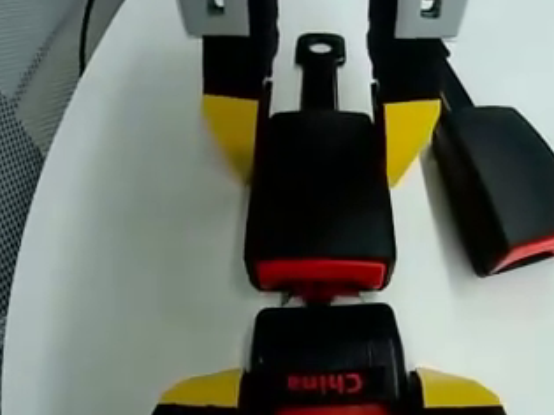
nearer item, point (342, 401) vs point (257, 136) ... Point (342, 401).
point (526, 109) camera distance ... 7 inches.
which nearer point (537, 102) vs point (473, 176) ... Point (473, 176).
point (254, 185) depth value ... 5 inches.
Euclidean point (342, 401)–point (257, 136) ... 4 inches.
